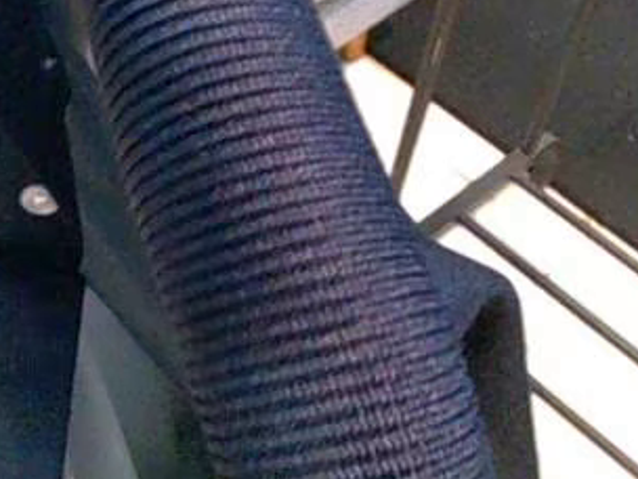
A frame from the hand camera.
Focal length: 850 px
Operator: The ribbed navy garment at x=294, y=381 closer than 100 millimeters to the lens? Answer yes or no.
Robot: Yes
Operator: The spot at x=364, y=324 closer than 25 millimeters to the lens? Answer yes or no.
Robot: No
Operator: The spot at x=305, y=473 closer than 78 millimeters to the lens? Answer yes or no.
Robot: Yes
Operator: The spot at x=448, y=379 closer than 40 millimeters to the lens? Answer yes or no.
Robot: No
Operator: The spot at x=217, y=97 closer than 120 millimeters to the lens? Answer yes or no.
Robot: Yes
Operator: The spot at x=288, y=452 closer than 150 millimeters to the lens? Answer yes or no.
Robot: Yes
